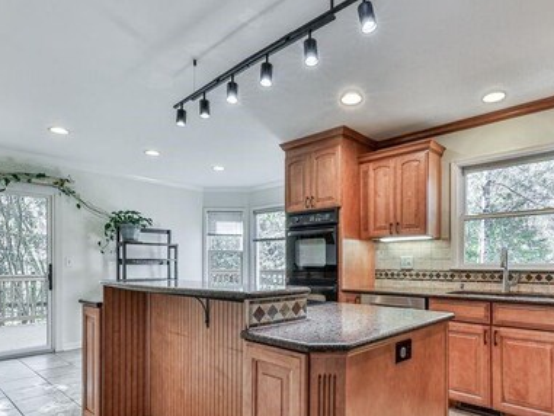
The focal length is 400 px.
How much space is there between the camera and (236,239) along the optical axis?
684 centimetres

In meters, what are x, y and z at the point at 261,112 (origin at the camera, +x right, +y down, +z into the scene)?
(-0.13, -0.79, 3.50)

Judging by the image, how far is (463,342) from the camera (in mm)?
2857

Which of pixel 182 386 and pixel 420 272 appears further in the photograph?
pixel 420 272

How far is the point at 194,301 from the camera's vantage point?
2.24 meters

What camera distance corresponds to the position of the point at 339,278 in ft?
12.1

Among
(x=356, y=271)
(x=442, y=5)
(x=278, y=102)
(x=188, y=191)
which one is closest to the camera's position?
(x=442, y=5)

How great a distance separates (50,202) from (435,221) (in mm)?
4523

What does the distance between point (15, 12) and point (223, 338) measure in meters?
1.99

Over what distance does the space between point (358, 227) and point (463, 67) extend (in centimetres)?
171

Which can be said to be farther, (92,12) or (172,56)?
(172,56)

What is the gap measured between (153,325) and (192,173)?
3.51 metres

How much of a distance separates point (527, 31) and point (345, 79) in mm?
1081

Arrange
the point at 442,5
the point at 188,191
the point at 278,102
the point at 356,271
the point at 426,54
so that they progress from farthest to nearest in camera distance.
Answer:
the point at 188,191, the point at 356,271, the point at 278,102, the point at 426,54, the point at 442,5

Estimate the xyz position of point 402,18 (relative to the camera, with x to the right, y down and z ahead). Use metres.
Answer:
(0.65, -0.97, 2.16)

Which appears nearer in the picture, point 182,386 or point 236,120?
point 182,386

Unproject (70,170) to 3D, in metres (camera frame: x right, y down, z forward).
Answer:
(-2.67, -0.45, 5.29)

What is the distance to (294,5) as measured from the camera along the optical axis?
80.5 inches

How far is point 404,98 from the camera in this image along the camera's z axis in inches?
125

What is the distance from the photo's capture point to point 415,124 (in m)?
3.72

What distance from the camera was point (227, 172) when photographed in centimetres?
572

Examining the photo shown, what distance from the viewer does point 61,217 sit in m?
5.10

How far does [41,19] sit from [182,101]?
106cm
